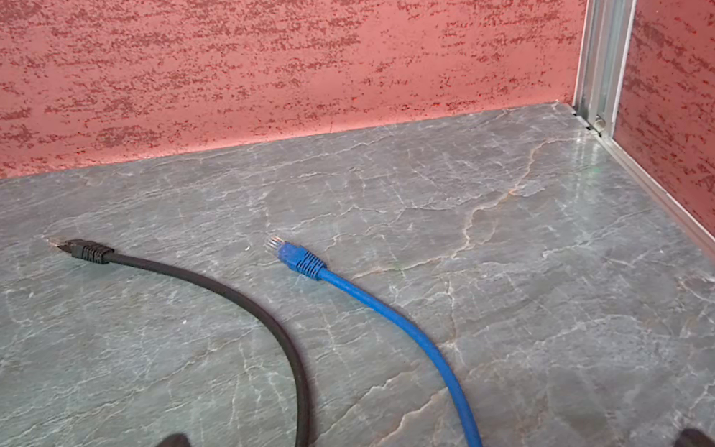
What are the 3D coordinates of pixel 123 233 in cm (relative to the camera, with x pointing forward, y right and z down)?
(38.0, -16.5, 0.4)

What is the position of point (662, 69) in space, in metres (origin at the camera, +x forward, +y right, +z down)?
(0.387, 0.270, -0.128)

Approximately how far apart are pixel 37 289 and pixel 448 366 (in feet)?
0.87

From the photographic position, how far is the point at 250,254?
1.128 feet

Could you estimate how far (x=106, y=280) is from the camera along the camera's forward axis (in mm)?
344

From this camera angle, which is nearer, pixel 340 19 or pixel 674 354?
pixel 674 354

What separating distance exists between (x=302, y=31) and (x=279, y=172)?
4.75 inches

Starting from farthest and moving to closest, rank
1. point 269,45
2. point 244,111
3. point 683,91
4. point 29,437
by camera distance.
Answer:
1. point 244,111
2. point 269,45
3. point 683,91
4. point 29,437

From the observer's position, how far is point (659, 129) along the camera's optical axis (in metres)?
0.40

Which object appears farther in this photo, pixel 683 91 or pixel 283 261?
pixel 683 91

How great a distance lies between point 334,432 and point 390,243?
4.94 inches

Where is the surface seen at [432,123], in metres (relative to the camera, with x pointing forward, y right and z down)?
(0.451, 0.074, -0.090)

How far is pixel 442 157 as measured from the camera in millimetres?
403

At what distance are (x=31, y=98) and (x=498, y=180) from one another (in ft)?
1.32

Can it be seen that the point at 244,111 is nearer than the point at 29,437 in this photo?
No

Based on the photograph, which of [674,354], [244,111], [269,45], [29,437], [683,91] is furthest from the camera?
[244,111]

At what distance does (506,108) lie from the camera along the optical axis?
45.9 cm

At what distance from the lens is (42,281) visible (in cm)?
35.1

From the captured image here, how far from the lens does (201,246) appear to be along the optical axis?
0.36 metres

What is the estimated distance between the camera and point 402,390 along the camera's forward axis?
0.25 metres

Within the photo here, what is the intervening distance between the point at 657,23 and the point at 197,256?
412 millimetres

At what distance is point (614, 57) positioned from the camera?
437 millimetres

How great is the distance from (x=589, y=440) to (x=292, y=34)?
1.211 ft
